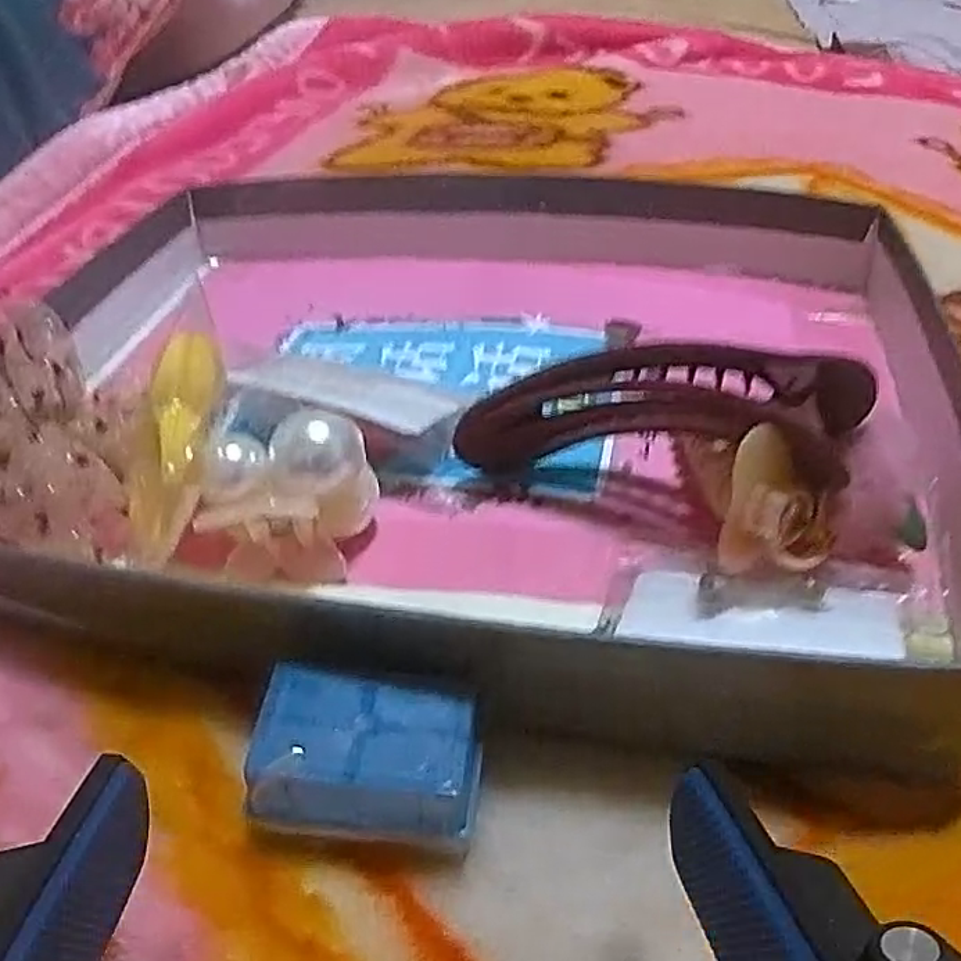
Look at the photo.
(1) Check whether the blue packet measures more than 8 cm from side to side.
Solution: No.
(2) quick check: the dark red hair clip or the blue packet closer to cam?
Solution: It looks like the blue packet is nearer.
(3) Next, the distance between the blue packet seen at (362, 760) and the tray seen at (749, 676). Use cm. Roughly is fine.
Solution: Best guess: 7 cm.
